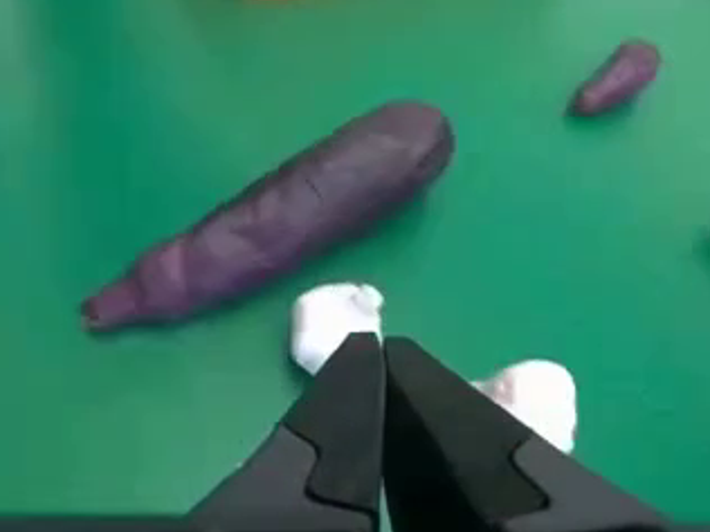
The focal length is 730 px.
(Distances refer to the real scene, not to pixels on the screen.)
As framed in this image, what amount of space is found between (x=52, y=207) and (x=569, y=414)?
0.695ft

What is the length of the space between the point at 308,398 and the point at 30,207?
0.802 ft

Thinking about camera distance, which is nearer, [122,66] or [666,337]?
[666,337]

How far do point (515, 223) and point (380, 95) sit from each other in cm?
9.2

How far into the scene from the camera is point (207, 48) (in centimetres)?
35.5

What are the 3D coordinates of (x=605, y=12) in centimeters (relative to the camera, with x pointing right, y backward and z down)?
(14.3, -41.7, -14.6)

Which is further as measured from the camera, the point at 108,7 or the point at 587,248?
the point at 108,7

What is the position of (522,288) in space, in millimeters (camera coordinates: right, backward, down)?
(68, -302, 9)

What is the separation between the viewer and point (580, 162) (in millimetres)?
347

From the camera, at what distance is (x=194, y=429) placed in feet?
0.816

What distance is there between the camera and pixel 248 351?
268 mm

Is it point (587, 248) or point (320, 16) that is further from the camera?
point (320, 16)

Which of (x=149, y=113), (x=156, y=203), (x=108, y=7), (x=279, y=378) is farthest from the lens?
(x=108, y=7)

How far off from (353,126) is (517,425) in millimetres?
225

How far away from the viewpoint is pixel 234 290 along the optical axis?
0.265 metres

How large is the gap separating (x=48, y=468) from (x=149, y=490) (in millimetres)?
34

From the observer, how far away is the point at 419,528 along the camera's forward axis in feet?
0.268

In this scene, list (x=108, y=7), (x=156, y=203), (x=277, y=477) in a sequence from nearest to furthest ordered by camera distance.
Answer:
(x=277, y=477) → (x=156, y=203) → (x=108, y=7)

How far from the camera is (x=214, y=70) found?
0.347 m

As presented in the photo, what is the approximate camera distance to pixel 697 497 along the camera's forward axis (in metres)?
0.263

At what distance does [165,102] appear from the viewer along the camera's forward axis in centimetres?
33.1

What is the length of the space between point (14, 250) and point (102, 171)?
0.164ft

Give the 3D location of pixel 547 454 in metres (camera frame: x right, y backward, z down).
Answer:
(0.018, -0.072, 0.018)
